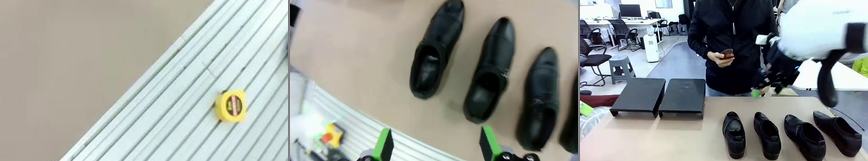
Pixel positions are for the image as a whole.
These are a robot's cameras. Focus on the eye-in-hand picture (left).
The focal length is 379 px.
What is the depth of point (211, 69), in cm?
69.1
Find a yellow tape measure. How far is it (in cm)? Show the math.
Pixel: (233, 106)
Opposite edges: (230, 89), (230, 122)
Size in the image = 122 - 89 = 33 px
Real size ~ 5.9 cm
Distance = focal length * real size / size in the image = 379 * 5.9 / 33 = 67.8 cm
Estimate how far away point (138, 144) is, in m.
0.619
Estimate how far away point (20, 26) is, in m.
0.434
